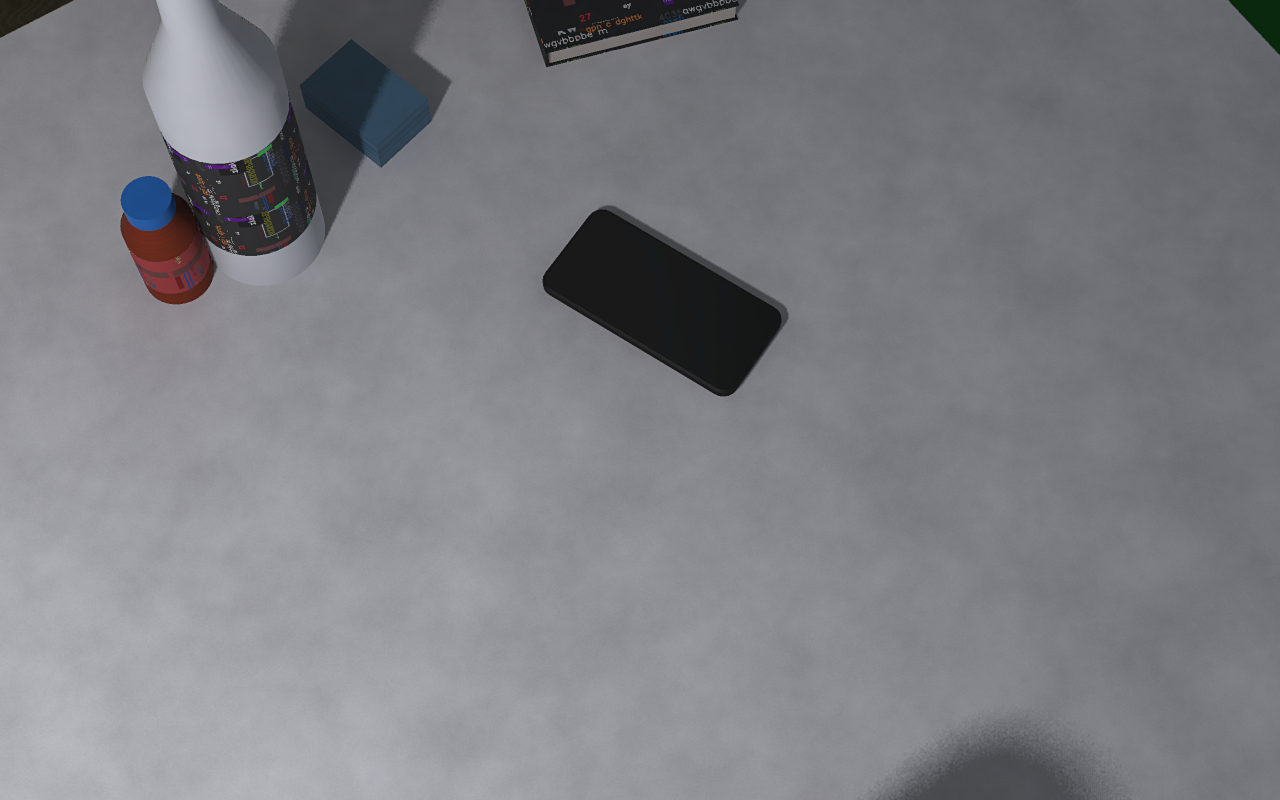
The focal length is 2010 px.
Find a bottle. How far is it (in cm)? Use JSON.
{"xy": [165, 241], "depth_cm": 120.1}
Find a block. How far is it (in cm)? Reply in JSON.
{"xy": [366, 103], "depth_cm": 129.6}
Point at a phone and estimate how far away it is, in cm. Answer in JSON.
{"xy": [662, 302], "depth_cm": 126.0}
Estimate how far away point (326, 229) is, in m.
1.289
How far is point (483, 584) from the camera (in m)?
1.192
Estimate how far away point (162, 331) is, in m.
1.258
